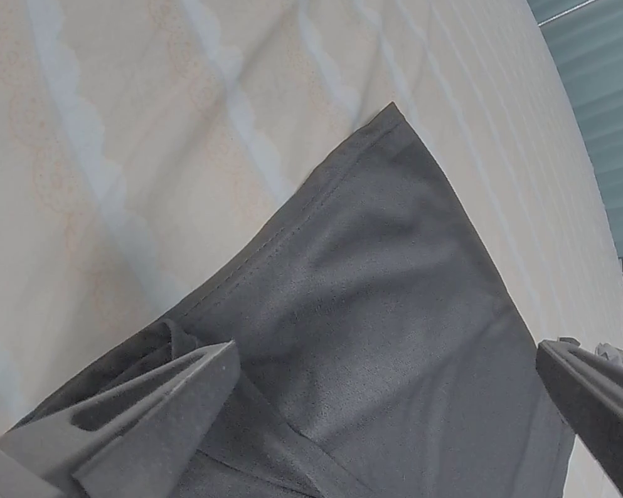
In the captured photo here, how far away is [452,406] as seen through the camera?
0.23 m

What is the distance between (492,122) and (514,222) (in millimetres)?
132

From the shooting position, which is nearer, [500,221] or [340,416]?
[340,416]

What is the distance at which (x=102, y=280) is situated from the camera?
0.12 meters

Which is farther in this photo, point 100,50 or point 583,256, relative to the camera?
point 583,256

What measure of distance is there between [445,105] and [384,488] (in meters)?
0.32

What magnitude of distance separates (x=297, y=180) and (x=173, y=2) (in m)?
0.12

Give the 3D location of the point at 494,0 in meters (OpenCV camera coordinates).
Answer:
(0.372, -0.528, 0.490)

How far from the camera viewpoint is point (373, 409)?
0.594 ft

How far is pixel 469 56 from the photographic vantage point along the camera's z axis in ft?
1.10

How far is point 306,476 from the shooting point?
15.0 centimetres

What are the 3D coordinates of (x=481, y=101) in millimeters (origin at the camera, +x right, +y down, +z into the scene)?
(205, -179, 334)

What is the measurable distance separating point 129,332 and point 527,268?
408mm

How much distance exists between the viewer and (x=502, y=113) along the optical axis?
371 millimetres

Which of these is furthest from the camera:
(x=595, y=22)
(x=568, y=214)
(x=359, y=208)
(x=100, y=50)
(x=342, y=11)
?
(x=595, y=22)

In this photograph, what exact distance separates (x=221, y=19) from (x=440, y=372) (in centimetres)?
26.9

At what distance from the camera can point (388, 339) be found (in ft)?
0.64

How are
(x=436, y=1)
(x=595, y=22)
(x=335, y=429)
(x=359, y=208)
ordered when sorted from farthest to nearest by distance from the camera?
1. (x=595, y=22)
2. (x=436, y=1)
3. (x=359, y=208)
4. (x=335, y=429)

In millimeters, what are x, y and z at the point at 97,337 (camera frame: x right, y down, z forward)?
(-85, 37, 122)

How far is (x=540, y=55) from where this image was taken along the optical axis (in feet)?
2.23

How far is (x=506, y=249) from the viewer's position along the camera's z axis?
320 mm

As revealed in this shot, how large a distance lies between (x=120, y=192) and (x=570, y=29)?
1.62 meters

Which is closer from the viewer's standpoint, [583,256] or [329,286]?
[329,286]
